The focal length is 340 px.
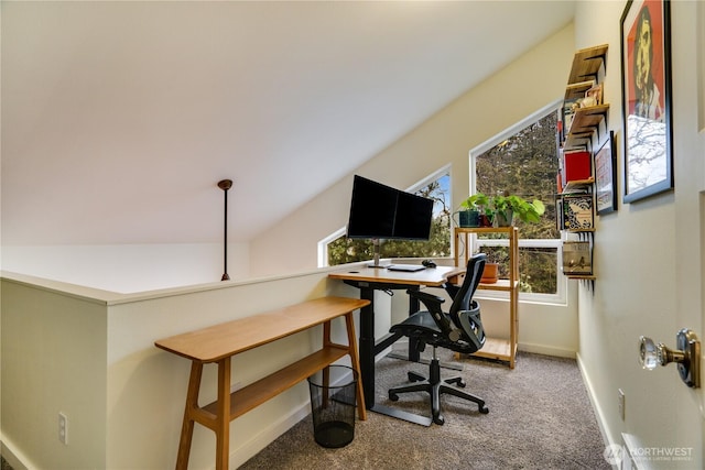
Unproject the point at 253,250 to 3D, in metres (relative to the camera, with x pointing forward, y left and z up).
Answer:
(4.76, 1.40, -0.22)

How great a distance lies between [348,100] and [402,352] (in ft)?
7.53

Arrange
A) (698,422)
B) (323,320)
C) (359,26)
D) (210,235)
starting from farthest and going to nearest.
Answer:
(210,235) > (359,26) > (323,320) > (698,422)

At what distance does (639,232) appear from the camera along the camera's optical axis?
127 centimetres

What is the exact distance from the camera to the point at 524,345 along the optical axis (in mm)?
3174

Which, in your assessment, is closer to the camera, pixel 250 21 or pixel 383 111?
pixel 250 21

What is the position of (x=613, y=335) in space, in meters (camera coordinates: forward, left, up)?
(1.64, -1.27, -0.49)

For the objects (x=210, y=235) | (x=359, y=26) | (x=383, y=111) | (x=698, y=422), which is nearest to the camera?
(x=698, y=422)

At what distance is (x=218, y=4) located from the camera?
5.53ft

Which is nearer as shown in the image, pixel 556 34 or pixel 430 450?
pixel 430 450

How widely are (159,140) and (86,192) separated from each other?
0.73 meters

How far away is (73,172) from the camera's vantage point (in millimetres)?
2227

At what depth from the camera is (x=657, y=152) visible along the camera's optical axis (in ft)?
3.33

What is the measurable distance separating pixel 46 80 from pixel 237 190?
178 centimetres

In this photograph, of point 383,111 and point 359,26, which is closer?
point 359,26

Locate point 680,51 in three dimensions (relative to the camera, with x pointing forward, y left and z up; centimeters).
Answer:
(79, -77, 43)

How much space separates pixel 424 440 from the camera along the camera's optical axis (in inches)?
71.2

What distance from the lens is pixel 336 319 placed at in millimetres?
2348

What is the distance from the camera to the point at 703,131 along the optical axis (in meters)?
0.52

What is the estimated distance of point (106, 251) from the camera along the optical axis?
3.20 metres

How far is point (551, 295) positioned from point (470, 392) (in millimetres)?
1438

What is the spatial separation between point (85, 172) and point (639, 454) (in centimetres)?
331

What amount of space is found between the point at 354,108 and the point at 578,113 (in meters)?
1.69
